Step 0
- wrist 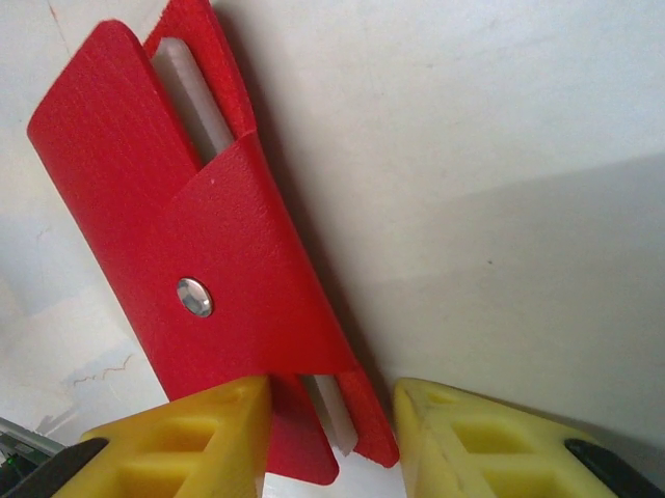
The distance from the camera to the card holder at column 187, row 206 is 3.2 inches.
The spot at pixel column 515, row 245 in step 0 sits 2.5 inches from the camera.
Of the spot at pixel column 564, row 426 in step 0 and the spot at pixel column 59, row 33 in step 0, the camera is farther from the spot at pixel column 59, row 33 in step 0.
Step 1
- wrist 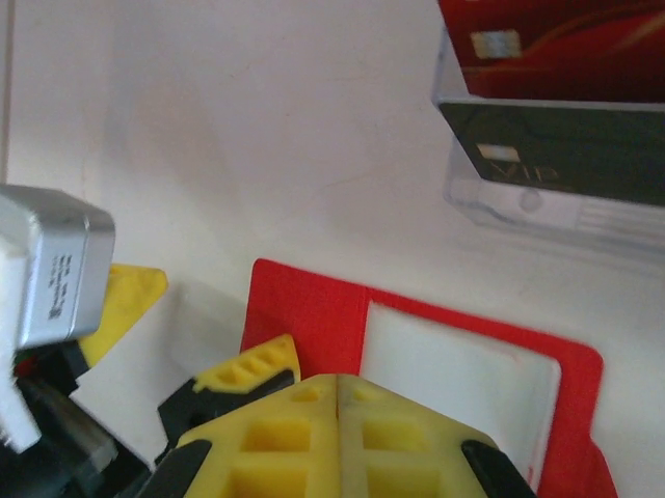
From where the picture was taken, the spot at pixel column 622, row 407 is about 4.9 inches away.
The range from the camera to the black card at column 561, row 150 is 4.1 inches.
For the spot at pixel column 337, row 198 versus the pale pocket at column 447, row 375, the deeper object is the spot at pixel column 337, row 198.
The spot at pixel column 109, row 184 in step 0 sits 3.7 inches from the camera.
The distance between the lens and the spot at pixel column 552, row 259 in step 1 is 5.3 inches.
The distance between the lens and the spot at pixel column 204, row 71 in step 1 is 9.6 inches.
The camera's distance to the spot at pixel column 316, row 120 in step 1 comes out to 7.6 inches.
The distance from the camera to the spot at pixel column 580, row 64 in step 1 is 3.6 inches.
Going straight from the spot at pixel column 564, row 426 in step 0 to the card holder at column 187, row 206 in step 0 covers 3.1 inches.
